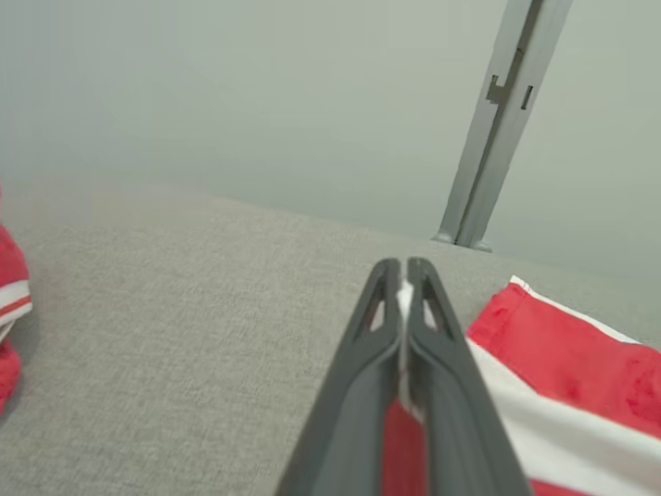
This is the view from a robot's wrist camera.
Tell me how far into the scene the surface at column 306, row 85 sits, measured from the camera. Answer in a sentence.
The surface at column 306, row 85 sits about 65.9cm away.

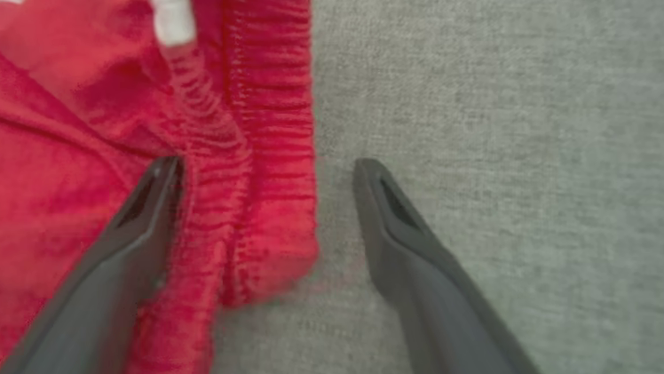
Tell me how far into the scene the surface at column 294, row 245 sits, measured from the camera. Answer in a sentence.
The surface at column 294, row 245 sits about 9.1cm away.

